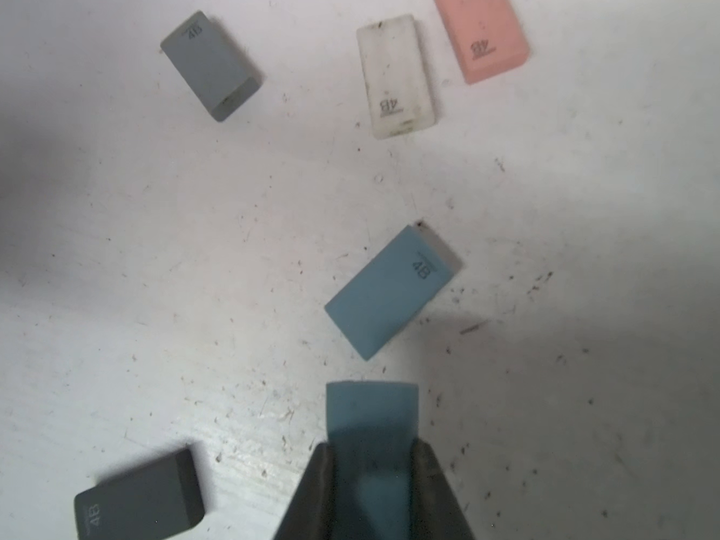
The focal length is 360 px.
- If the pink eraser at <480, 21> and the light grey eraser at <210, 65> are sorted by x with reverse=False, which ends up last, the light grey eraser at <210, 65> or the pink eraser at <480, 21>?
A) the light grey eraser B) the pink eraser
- B) the pink eraser
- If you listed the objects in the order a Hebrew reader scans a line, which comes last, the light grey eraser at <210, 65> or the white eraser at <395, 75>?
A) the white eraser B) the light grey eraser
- B) the light grey eraser
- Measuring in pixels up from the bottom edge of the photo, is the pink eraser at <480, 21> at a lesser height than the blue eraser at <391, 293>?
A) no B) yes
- A) no
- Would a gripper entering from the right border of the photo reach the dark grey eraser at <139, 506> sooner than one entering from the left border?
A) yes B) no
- B) no
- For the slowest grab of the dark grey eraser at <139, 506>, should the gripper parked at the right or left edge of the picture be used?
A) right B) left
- A) right
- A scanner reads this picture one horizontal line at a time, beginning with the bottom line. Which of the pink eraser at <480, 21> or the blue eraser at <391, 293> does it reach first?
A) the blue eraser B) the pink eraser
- A) the blue eraser
